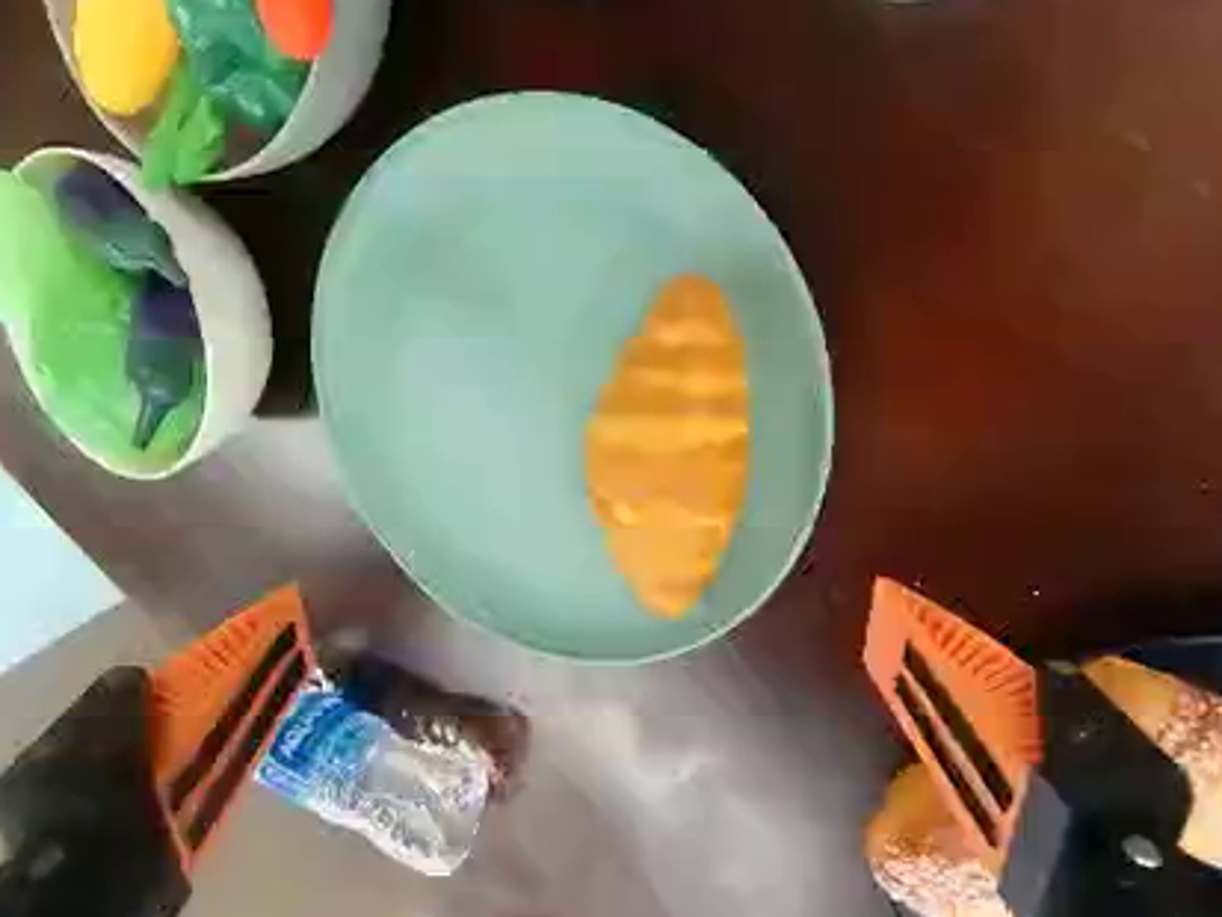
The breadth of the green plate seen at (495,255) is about 251 mm.
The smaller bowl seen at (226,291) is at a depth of 335 mm.
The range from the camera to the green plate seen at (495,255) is 312 mm.
